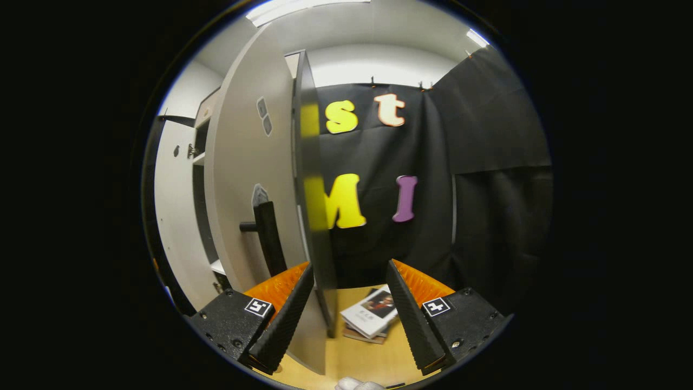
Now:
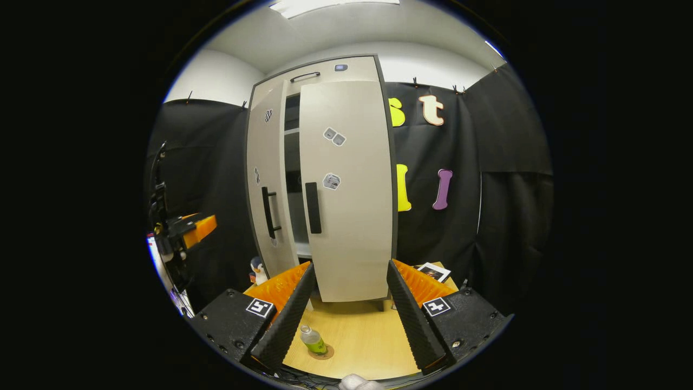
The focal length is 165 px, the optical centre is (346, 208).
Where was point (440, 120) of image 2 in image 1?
[400, 120]
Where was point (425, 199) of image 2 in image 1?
[382, 211]
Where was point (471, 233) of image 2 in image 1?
[445, 245]
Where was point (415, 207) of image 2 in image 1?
[371, 221]
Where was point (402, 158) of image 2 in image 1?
[352, 167]
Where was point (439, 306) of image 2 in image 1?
on the gripper
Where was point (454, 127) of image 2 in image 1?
[418, 127]
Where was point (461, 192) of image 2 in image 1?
[430, 199]
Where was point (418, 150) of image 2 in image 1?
[372, 156]
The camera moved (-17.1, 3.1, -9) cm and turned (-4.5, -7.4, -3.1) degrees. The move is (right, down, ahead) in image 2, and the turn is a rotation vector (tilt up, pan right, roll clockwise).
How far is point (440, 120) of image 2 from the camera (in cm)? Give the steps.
Same point in image 1: (400, 120)
Lens distortion: too large to triangulate
Depth by eye ≈ 73.9 cm
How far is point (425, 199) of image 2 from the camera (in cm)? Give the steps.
Same point in image 1: (382, 211)
Lens distortion: too large to triangulate
Depth by eye ≈ 88.4 cm
